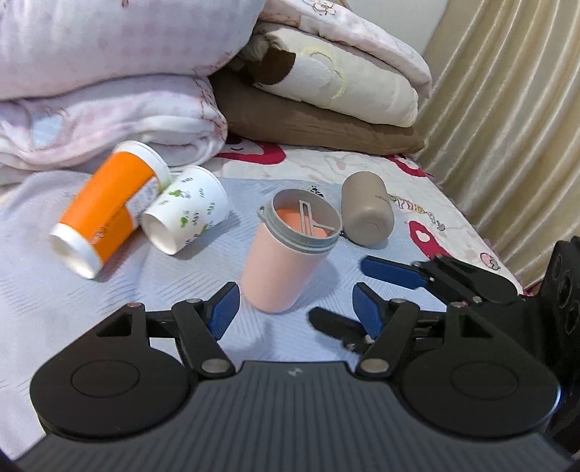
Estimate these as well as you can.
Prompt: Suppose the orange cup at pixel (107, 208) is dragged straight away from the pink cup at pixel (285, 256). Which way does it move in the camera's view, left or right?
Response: Left.

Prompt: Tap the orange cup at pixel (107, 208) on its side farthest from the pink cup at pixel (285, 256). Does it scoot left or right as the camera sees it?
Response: Right.

